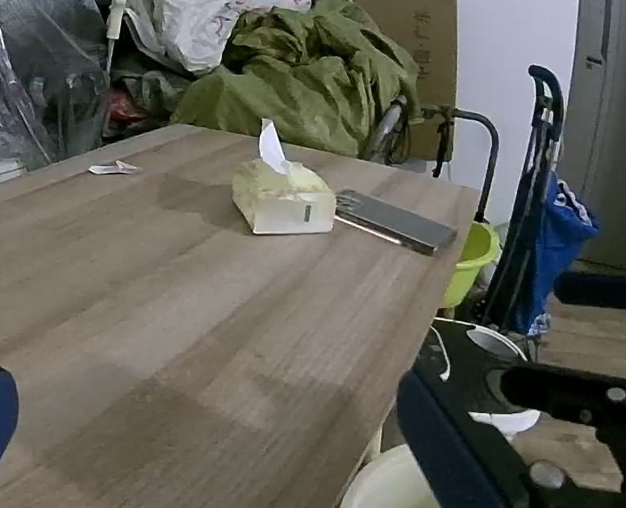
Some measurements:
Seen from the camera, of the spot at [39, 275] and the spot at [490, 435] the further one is the spot at [39, 275].
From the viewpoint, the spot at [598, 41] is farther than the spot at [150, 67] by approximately ninety-eight centimetres.
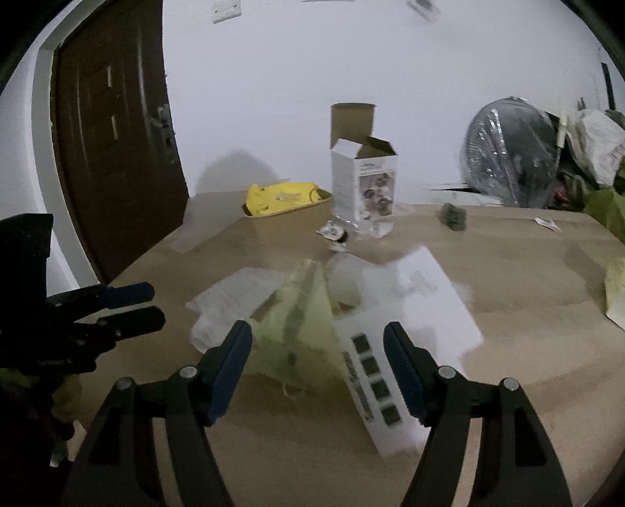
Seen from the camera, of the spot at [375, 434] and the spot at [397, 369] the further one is the spot at [375, 434].
